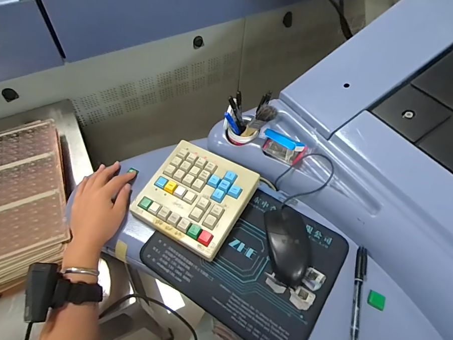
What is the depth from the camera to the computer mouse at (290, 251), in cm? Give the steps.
Opposite edges: (281, 207), (297, 286)
Real size parallel to the image plane ~ 11.9 cm
Apparent size = sqrt((297 - 281)**2 + (286 - 207)**2) = 81 px
Focal length ~ 290 px
Depth = focal length * real size / apparent size = 290 * 11.9 / 81 = 42.6 cm
